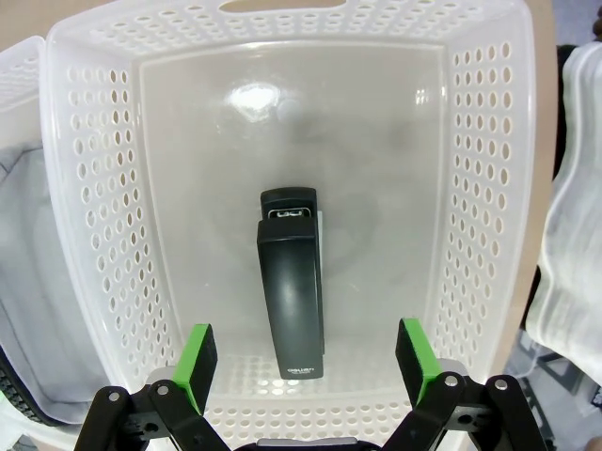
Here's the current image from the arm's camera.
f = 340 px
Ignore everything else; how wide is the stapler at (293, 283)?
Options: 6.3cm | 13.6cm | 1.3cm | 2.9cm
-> 2.9cm
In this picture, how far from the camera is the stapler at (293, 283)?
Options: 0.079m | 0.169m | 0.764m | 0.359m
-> 0.169m
